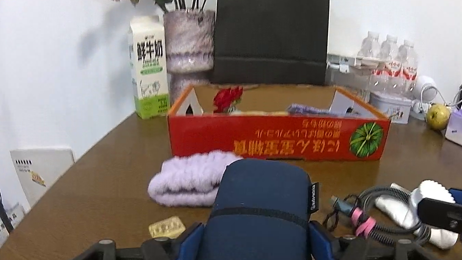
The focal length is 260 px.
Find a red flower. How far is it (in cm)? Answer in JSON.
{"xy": [226, 98], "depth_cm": 38.9}
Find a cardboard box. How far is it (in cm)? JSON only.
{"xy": [279, 135], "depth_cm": 34.2}
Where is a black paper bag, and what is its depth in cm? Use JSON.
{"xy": [271, 22], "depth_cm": 50.0}
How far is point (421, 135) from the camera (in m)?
0.514
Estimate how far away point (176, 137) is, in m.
0.329
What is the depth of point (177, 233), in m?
0.214
